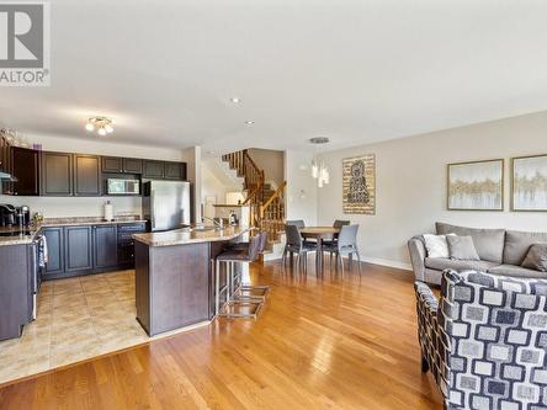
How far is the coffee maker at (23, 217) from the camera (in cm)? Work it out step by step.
Edge pixels: (23, 205), (23, 227)
Actual size ≈ 33.3 cm
Size in pixels = 227 − 205 = 22 px
Focal length ≈ 300 px
Distance from the camera = focal length × actual size ÷ size in pixels = 300 × 33.3 ÷ 22 = 454.1 cm
